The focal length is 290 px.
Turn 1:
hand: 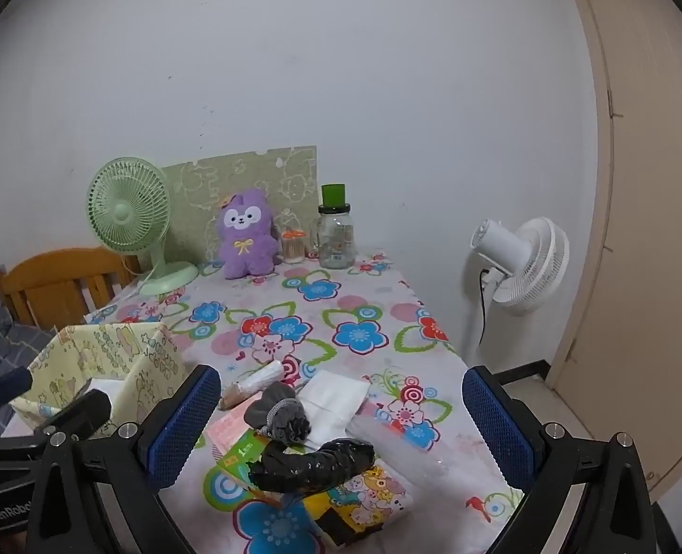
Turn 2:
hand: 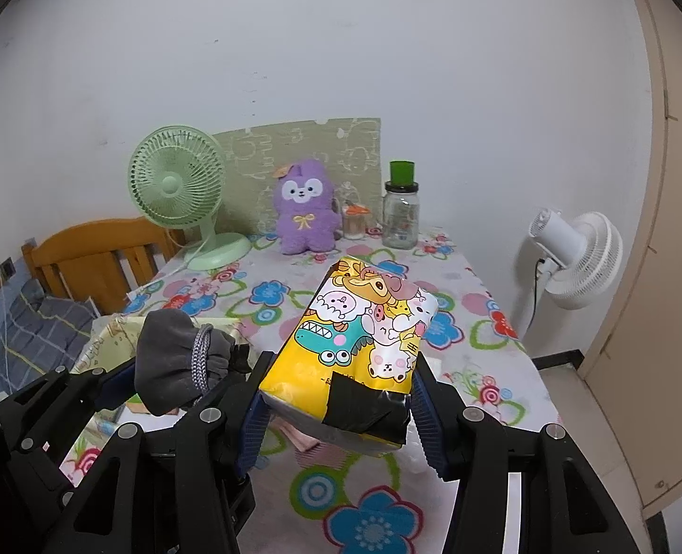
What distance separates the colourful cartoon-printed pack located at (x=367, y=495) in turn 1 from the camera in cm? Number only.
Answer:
18.0
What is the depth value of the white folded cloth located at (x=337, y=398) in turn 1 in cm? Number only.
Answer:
28.1
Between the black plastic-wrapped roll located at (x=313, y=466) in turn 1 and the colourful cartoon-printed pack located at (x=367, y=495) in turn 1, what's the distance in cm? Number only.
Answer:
5.3
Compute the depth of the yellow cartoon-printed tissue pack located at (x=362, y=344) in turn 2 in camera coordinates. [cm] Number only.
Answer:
10.2
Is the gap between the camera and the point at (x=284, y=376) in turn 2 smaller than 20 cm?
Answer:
Yes
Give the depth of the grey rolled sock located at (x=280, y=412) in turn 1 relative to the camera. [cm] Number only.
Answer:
23.8
